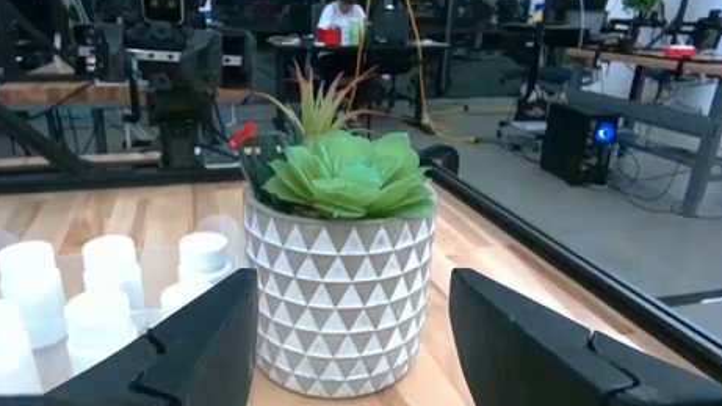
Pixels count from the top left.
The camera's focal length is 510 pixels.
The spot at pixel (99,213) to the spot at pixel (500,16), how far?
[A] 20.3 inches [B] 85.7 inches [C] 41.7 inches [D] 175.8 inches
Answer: D
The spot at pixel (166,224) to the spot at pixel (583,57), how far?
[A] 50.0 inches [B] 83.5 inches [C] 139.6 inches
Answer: C
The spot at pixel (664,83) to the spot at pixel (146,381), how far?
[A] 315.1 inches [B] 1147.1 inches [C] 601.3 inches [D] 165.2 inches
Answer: D
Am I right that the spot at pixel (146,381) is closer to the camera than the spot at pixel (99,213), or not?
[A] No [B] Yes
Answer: B
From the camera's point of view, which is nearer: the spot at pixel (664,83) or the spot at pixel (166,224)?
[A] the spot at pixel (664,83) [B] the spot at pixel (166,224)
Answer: B
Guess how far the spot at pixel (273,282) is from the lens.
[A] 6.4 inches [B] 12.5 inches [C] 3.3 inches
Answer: B
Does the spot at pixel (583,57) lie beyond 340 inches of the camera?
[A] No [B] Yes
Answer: A
